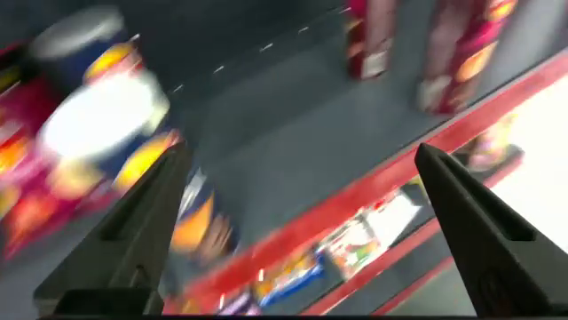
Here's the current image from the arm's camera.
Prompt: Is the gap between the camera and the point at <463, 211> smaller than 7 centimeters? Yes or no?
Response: no

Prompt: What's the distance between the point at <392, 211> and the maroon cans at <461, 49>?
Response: ~49.3 centimeters

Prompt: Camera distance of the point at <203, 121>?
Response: ~48.9 centimeters

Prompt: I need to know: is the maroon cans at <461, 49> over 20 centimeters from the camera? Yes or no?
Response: yes

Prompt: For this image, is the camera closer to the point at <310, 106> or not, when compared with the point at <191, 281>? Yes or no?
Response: no

